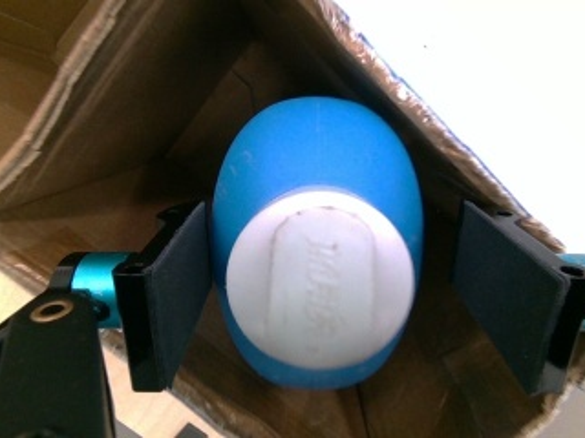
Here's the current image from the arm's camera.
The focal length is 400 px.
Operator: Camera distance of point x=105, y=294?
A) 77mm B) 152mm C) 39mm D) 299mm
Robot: A) 77mm
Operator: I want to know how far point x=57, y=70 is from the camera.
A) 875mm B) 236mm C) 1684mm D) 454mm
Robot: B) 236mm
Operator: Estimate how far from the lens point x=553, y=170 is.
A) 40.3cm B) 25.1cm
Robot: B) 25.1cm
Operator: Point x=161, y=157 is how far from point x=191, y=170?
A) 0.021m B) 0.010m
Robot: A) 0.021m
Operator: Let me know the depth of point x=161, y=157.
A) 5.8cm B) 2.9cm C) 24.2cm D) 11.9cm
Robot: C) 24.2cm
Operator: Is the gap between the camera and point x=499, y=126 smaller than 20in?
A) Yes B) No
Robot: A) Yes
